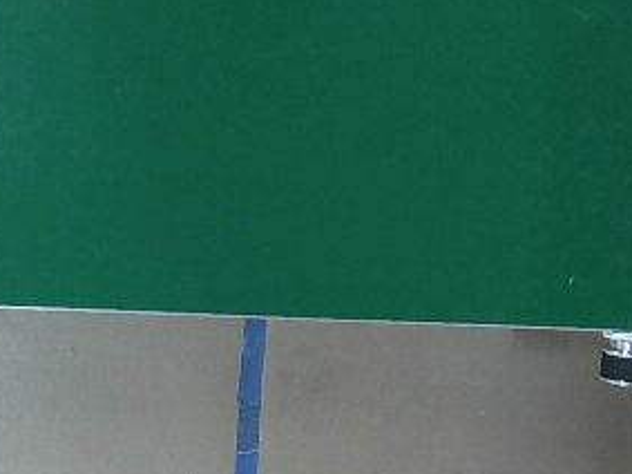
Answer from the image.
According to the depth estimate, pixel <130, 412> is 0.465 m from the camera.
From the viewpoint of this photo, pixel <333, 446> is 0.476 m away.
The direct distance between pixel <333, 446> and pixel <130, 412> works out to 0.095 m.
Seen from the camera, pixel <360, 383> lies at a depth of 0.475 m.
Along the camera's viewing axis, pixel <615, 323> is 0.407 m out.
